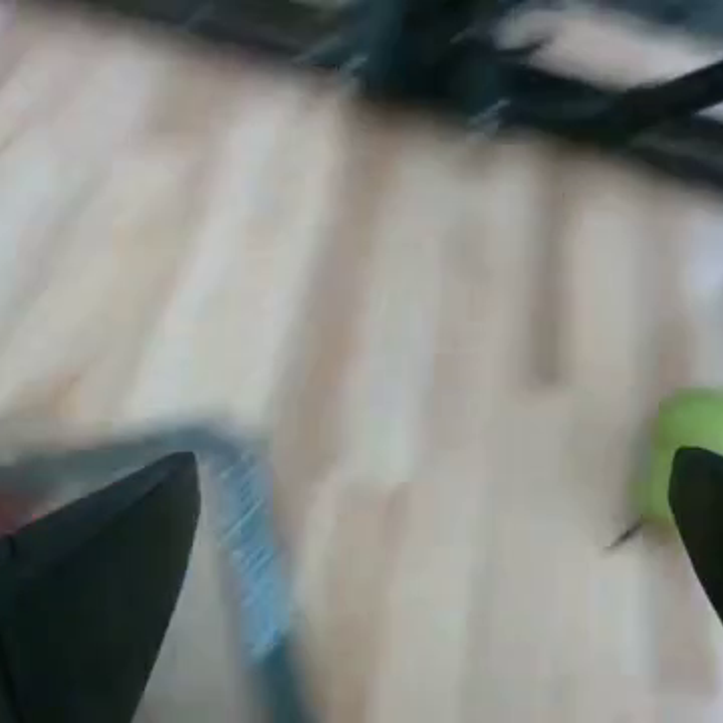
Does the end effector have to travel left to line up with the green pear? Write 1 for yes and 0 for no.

0

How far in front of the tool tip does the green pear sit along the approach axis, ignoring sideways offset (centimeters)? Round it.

21

